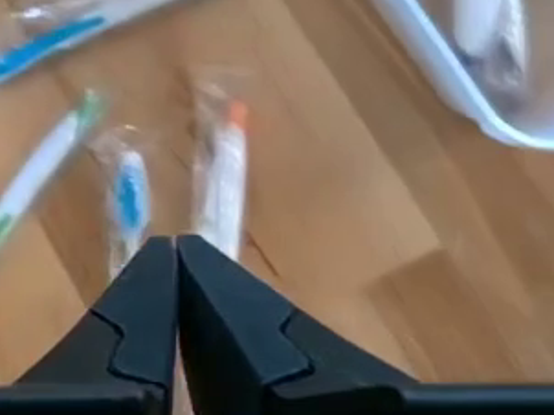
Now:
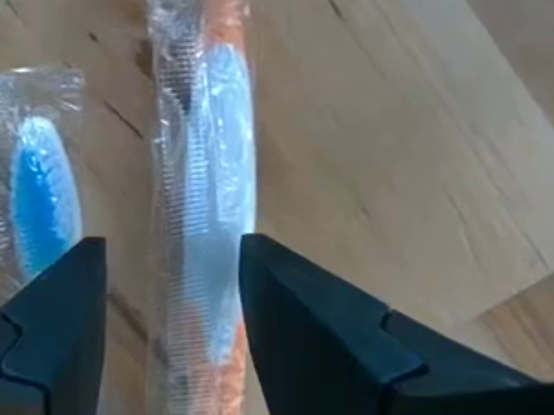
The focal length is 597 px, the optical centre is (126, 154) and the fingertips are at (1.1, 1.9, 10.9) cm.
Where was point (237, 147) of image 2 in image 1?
[233, 175]
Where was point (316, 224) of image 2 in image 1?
[273, 223]
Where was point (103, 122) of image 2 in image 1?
[168, 157]
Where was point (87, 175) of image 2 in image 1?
[155, 182]
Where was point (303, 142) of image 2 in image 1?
[270, 178]
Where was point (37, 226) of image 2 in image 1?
[126, 205]
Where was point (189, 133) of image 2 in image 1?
[209, 165]
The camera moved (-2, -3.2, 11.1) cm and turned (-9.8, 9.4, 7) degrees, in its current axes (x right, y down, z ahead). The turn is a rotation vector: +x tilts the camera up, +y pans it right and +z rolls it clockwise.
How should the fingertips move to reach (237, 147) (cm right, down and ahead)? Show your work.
Same point in image 1: (233, 175)
Lens distortion: small
Corrected for the turn = (233, 175) rotated by (9.8, -9.4, -7) degrees = (130, 66)
Disparity in x = 130 - 237 = -107 px
Pixels from centre = 130 - 126 = 4 px
Depth = (focal length * move right - pixels from centre * move ahead) / disparity = (597 * (-2) - 4 * 11.1) / (-107) = (-1194 - 44.4) / (-107) = -1238.4 / (-107) = 11.6 cm
Right of the camera = (x - centre x) * depth / focal length = (237 - 126) * 11.6 / 597 = 2.2 cm
Down from the camera = (y - centre y) * depth / focal length = (147 - 154) * 11.6 / 597 = -0.1 cm
Offset = (right, down, depth) - fingertips = (2.2, -0.1, 11.6) - (1.1, 1.9, 10.9) = (1.1, -2.0, 0.7) cm
Is that point where the fingertips would close? maybe
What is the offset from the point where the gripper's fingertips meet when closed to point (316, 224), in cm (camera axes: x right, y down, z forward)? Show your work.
Same point in image 1: (273, 223)
Lens distortion: small
Corrected for the turn = (273, 223) rotated by (9.8, -9.4, -7) degrees = (173, 108)
Disparity in x = 173 - 316 = -143 px
Pixels from centre = 173 - 126 = 47 px
Depth = (focal length * move right - pixels from centre * move ahead) / disparity = (597 * (-2) - 47 * 11.1) / (-143) = (-1194 - 521.7) / (-143) = -1715.7 / (-143) = 12.0 cm
Right of the camera = (x - centre x) * depth / focal length = (316 - 126) * 12.0 / 597 = 3.8 cm
Down from the camera = (y - centre y) * depth / focal length = (224 - 154) * 12.0 / 597 = 1.4 cm
Offset = (right, down, depth) - fingertips = (3.8, 1.4, 12.0) - (1.1, 1.9, 10.9) = (2.7, -0.5, 1.1) cm
Is that point where the fingertips would close? maybe
